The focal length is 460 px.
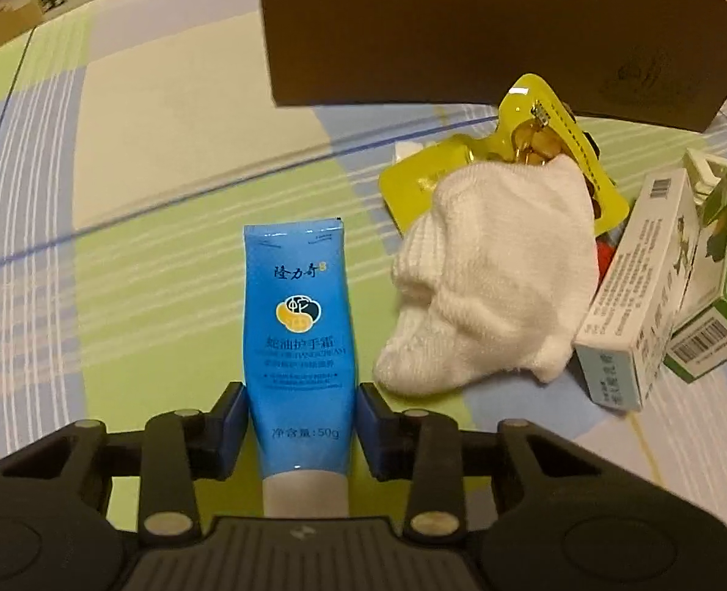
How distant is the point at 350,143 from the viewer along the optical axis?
235 millimetres

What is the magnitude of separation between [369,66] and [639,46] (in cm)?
17.1

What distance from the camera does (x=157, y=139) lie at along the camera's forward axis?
0.23 meters

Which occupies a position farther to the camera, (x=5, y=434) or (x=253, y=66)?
(x=253, y=66)

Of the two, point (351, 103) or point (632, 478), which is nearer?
point (632, 478)

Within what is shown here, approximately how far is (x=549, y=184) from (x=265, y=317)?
0.11m

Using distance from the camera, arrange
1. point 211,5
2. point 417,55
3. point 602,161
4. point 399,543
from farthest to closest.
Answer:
point 211,5
point 602,161
point 417,55
point 399,543

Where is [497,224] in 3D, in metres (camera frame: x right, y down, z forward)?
(0.041, -0.021, 0.134)

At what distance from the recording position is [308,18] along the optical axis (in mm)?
193

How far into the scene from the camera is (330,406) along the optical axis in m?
0.14

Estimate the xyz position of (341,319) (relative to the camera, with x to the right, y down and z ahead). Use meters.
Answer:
(-0.007, 0.008, 0.152)

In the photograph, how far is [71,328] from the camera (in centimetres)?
17.6

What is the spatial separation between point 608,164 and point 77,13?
465 millimetres

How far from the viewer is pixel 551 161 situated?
170mm

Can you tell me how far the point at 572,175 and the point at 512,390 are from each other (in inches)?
3.50

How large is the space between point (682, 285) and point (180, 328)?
23.1 cm

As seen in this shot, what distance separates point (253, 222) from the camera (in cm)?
20.8

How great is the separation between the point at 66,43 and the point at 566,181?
38.8 cm

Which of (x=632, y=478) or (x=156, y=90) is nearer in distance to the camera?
(x=632, y=478)

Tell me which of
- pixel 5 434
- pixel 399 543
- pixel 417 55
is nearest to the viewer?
pixel 399 543

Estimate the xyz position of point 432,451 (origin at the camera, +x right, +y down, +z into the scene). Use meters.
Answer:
(0.014, 0.031, 0.086)

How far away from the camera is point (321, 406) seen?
0.458ft

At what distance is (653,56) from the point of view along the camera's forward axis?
0.21 metres
